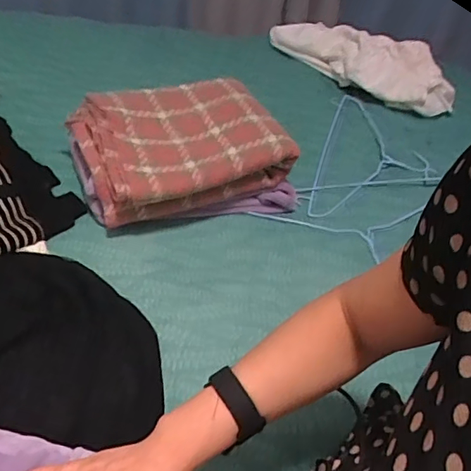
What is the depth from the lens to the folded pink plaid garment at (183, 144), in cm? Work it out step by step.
Opposite edges: (76, 174), (286, 132)
Real span across the view ≈ 36.2 cm
Apparent span = √((286 - 76)² + (174 - 132)²) = 214 px
Focal length ≈ 490 px
Distance from the camera = focal length × real span / apparent span = 490 × 36.2 / 214 = 82.9 cm
